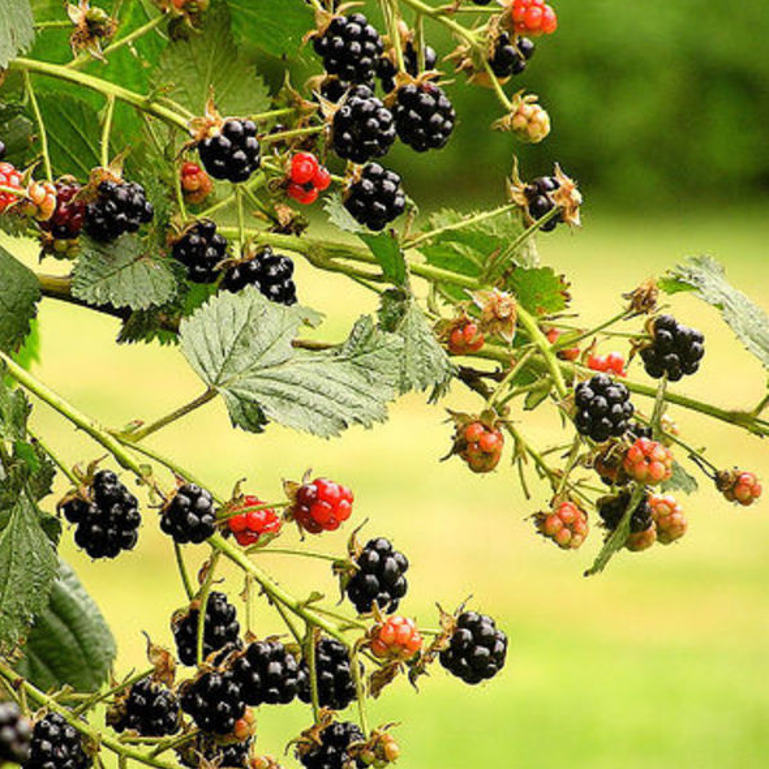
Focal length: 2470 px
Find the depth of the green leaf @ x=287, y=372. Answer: Its depth is about 0.659 metres.
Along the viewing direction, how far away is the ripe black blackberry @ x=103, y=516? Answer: Looks like 0.628 metres.
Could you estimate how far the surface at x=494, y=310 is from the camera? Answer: I'd say 0.699 metres.
